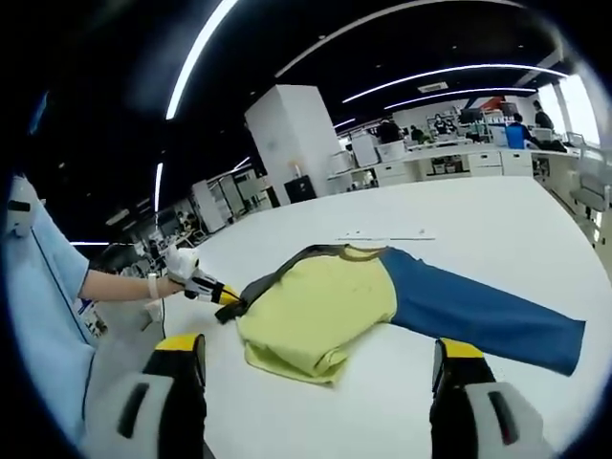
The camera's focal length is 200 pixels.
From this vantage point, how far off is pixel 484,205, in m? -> 0.448 meters.
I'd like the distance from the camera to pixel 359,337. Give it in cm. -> 26.4 centimeters.
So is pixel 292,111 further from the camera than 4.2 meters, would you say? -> No.
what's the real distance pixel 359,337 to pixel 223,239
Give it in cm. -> 136.5 centimeters.
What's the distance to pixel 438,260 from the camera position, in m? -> 0.341 meters.
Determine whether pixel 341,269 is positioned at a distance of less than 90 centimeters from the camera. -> Yes.
